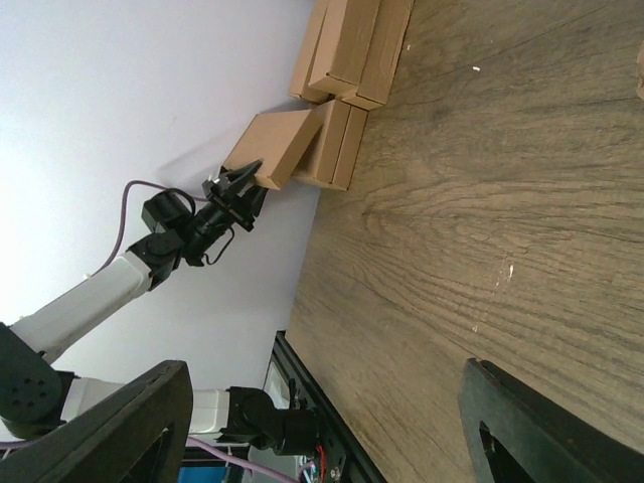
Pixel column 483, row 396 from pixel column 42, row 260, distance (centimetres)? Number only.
81.5
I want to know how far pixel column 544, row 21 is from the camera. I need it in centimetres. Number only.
35.3
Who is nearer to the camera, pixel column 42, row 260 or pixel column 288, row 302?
pixel column 42, row 260
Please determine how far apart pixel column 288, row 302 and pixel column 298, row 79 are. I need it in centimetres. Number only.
46.1
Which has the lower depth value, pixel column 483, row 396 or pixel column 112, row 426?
pixel column 112, row 426
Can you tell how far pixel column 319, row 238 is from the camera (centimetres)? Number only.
75.2
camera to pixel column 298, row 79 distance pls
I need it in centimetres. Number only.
71.5
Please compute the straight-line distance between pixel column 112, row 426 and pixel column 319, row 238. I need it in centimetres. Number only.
68.8
